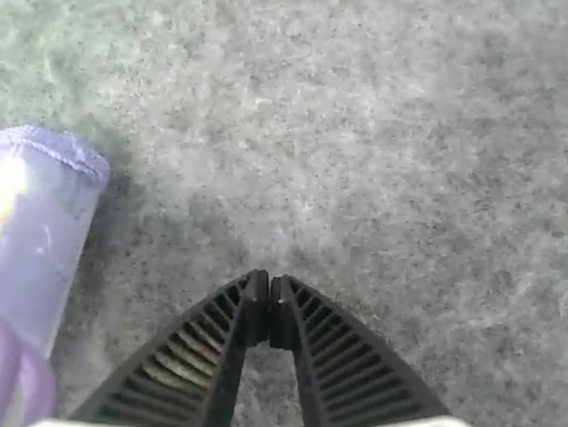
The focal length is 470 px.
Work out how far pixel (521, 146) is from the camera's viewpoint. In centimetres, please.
14.0 cm

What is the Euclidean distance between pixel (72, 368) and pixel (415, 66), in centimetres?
13.8 cm

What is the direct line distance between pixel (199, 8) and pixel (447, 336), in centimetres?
13.3 cm

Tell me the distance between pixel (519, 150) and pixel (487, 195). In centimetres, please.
1.8 cm

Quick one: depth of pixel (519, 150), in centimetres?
14.0 cm

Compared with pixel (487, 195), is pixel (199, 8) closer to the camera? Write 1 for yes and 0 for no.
0

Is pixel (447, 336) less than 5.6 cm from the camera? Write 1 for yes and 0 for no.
0

